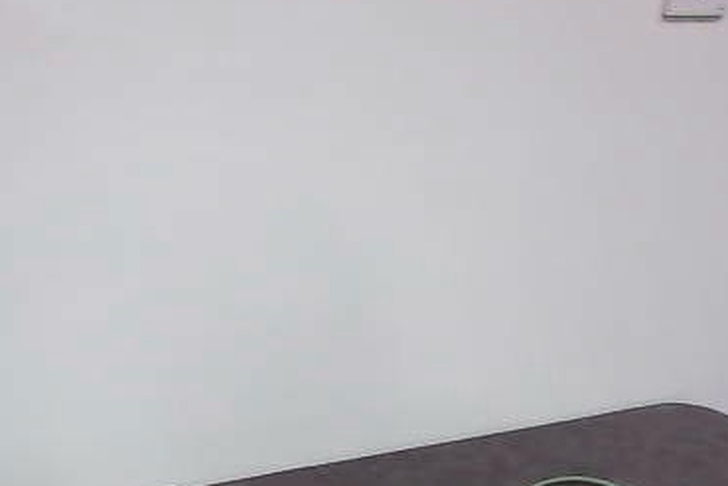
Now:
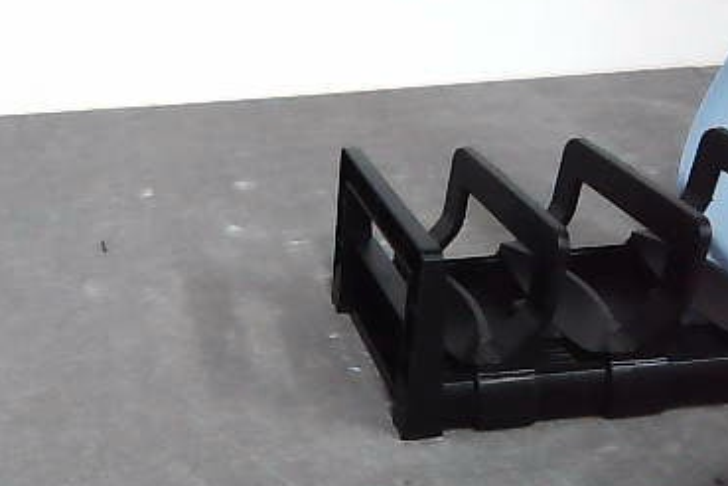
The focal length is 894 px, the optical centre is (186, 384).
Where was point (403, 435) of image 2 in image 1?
out of view
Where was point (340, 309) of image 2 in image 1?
out of view
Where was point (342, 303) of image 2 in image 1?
out of view
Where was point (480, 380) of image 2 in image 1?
out of view
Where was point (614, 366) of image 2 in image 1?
out of view
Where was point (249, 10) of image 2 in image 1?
out of view
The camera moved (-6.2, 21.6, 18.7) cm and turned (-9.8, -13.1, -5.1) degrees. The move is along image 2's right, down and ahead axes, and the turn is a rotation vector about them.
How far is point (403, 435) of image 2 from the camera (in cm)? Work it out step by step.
Same point in image 1: out of view, so can't triangulate
Depth: about 34.9 cm
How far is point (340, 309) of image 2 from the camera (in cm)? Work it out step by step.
Same point in image 1: out of view, so can't triangulate
Depth: about 43.4 cm
